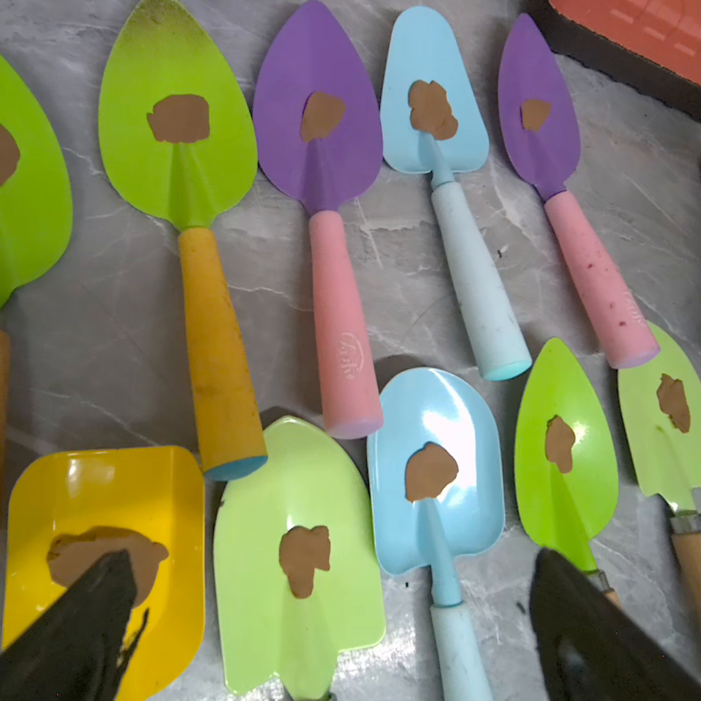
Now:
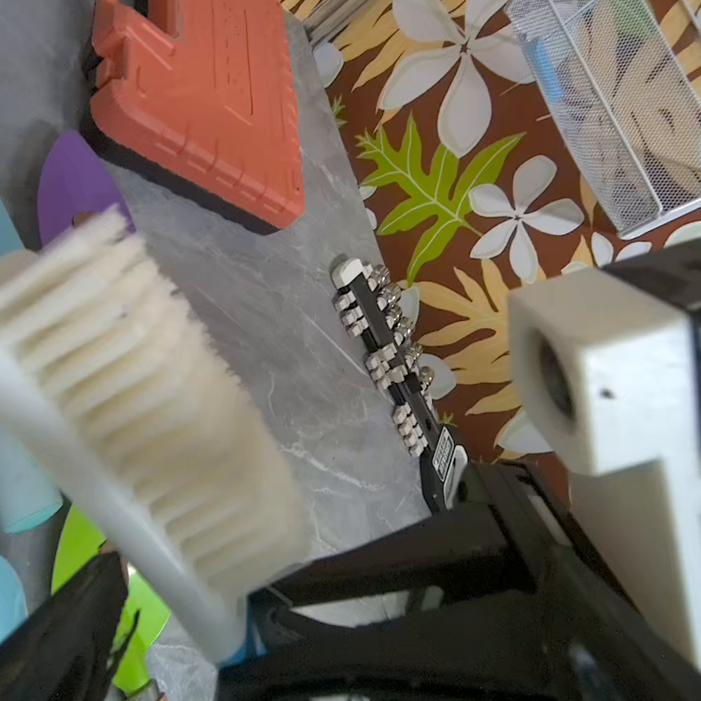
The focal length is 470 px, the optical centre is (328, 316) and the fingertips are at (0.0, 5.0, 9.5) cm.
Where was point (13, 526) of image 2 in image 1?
[493, 372]
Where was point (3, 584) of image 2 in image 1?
[483, 422]
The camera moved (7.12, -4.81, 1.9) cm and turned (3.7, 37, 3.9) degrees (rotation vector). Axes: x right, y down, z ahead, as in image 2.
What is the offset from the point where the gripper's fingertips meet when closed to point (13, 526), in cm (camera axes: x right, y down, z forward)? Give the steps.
Same point in image 1: (493, 372)
Lens distortion: small
Corrected for the turn = (493, 372) rotated by (-3.7, -37, -3.9) degrees = (183, 403)
Shift in x = 183 - 13 = 170 px
Pixels from centre = 183 - 328 = -145 px
Depth = (focal length * move right - pixels from centre * move ahead) / shift = (470 * 7.12 - (-145) * 1.9) / 170 = (3346.4 - (-275.5)) / 170 = 3621.9 / 170 = 21.3 cm
Right of the camera: about -14.3 cm
Down from the camera: about 9.0 cm
Offset = (right, down, depth) - fingertips = (-14.3, 9.0, 21.3) - (0.0, 5.0, 9.5) = (-14.3, 4.0, 11.8) cm
Is that point where the fingertips would close? no
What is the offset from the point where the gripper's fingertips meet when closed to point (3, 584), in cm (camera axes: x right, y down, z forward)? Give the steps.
Same point in image 1: (483, 422)
Lens distortion: small
Corrected for the turn = (483, 422) rotated by (-3.7, -37, -3.9) degrees = (177, 455)
Shift in x = 177 - 3 = 174 px
Pixels from centre = 177 - 328 = -151 px
Depth = (focal length * move right - pixels from centre * move ahead) / shift = (470 * 7.12 - (-151) * 1.9) / 174 = (3346.4 - (-286.9)) / 174 = 3633.3 / 174 = 20.9 cm
Right of the camera: about -14.5 cm
Down from the camera: about 11.2 cm
Offset = (right, down, depth) - fingertips = (-14.5, 11.2, 20.9) - (0.0, 5.0, 9.5) = (-14.5, 6.2, 11.4) cm
Is that point where the fingertips would close? no
